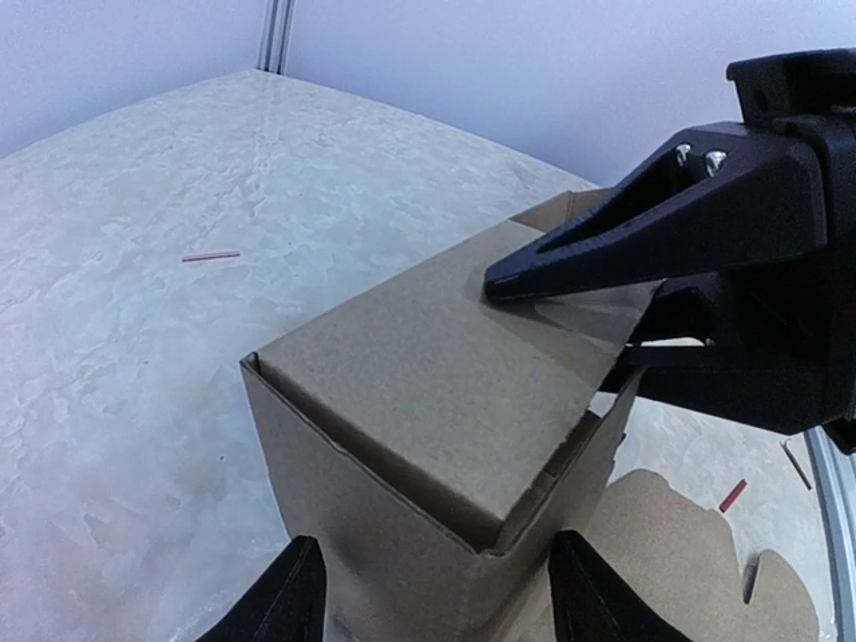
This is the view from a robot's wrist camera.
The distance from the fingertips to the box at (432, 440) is 1.4 in.
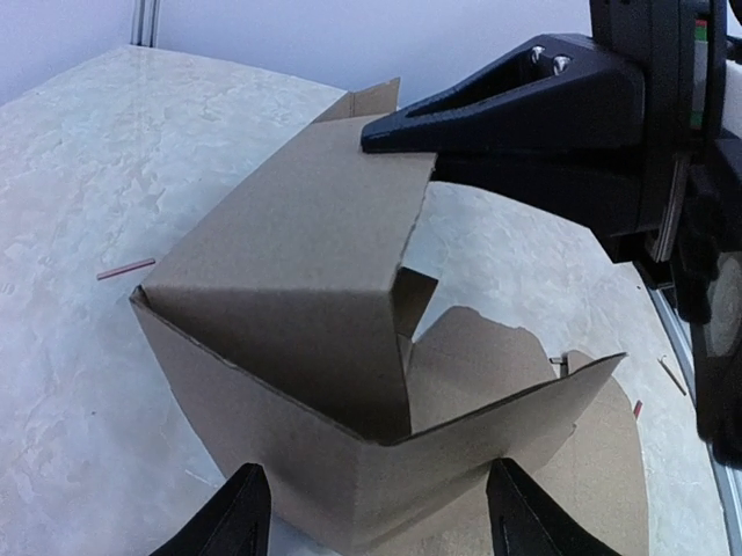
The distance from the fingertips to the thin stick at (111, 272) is 7.3 in.
